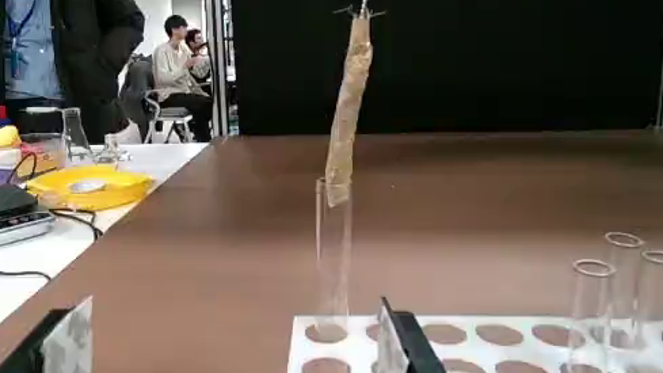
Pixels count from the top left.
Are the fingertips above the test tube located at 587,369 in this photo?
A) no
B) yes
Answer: B
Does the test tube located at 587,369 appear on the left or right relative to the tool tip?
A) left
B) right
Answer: B
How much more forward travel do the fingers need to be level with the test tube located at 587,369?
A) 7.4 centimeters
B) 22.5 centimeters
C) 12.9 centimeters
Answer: A
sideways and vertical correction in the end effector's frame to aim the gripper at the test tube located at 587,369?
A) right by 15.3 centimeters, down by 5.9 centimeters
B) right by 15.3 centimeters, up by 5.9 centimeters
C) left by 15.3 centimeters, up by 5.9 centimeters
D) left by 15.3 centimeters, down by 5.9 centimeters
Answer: A
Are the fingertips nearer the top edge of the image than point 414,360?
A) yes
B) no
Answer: A
